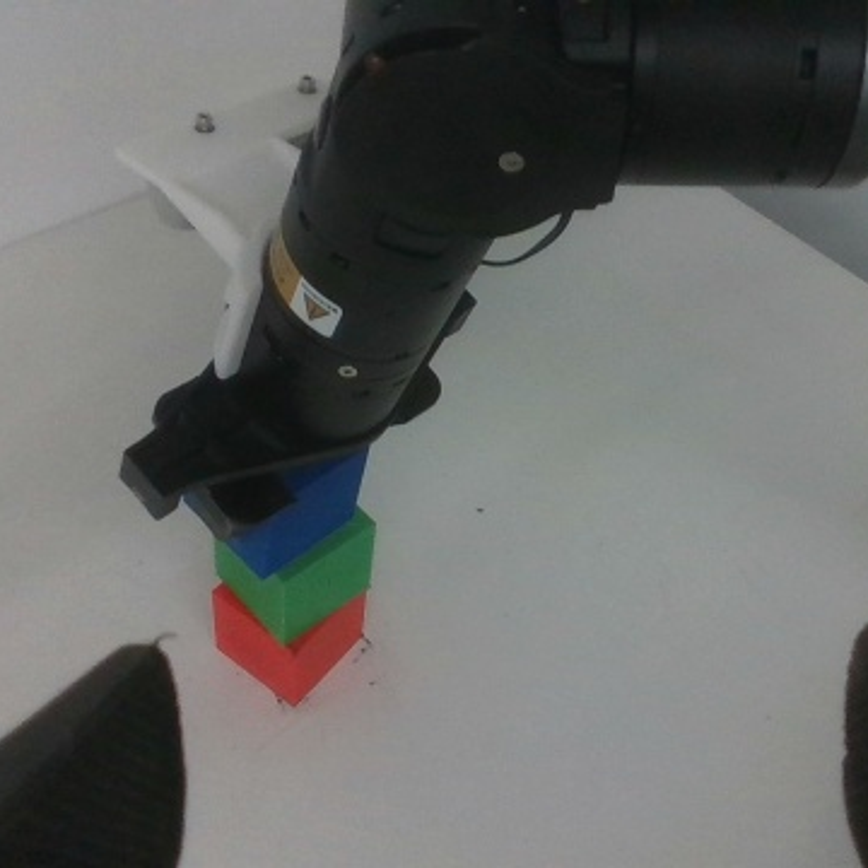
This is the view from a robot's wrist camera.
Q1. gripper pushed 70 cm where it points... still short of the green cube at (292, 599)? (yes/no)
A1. no

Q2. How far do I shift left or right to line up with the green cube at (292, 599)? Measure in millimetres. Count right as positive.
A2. -79

